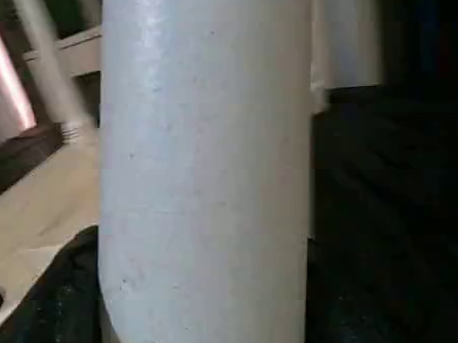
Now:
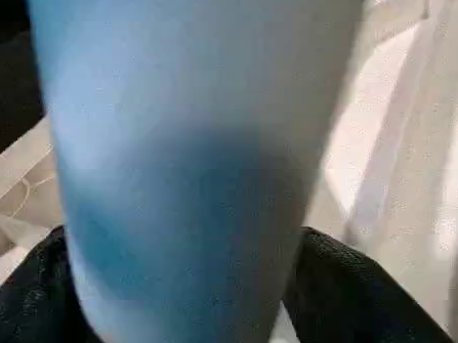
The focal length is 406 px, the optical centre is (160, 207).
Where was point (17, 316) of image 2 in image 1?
on the gripper
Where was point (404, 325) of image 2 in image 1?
on the gripper
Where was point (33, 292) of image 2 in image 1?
on the gripper
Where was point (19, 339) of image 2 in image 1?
on the gripper
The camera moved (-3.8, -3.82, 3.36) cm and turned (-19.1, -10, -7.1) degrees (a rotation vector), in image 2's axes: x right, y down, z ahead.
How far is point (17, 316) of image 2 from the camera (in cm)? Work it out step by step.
Same point in image 1: it moves with the camera, so can't triangulate
Estimated depth ~ 6.5 cm
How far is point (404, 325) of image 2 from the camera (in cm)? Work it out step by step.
Same point in image 1: it moves with the camera, so can't triangulate
Estimated depth ~ 6.3 cm
